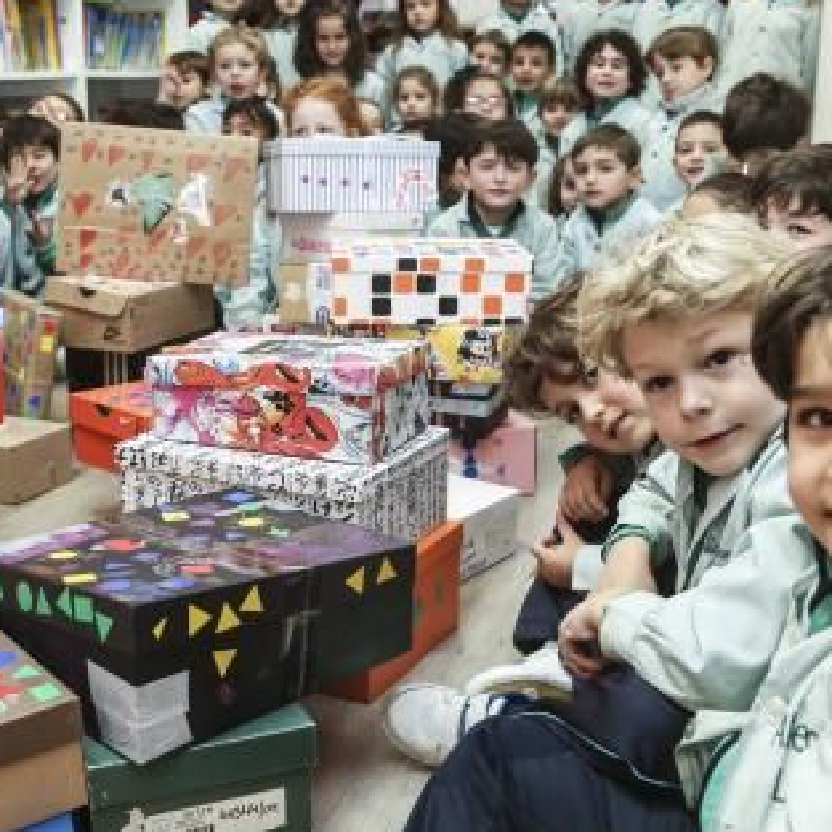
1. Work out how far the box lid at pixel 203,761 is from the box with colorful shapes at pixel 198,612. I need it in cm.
It's about 13 cm.
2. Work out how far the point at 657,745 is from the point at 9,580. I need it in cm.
It's about 57 cm.
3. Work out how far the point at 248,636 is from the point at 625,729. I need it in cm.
It's about 35 cm.
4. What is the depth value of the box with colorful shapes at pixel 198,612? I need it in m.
The camera is 1.40 m from the box with colorful shapes at pixel 198,612.
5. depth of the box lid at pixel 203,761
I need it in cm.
I'd estimate 143 cm.
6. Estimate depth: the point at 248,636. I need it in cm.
I'd estimate 143 cm.
